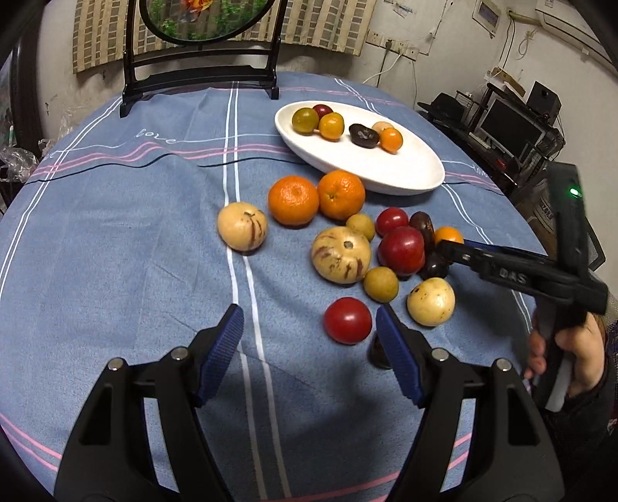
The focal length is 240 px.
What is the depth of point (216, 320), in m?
0.140
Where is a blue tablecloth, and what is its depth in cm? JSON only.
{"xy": [115, 239], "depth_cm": 15.8}
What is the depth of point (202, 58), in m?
0.771
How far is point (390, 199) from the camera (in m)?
0.267
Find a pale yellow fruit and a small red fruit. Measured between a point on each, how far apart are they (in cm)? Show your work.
Pale yellow fruit: at (431, 301), depth ~ 15.2 cm
Small red fruit: at (347, 320), depth ~ 13.9 cm
Gap in the image plane ~ 6.5 cm
Depth gap = 15.2 - 13.9 = 1.3 cm
Total distance = sqrt(gap in the image plane**2 + depth gap**2) = sqrt(6.5**2 + 1.3**2) = 6.6 cm
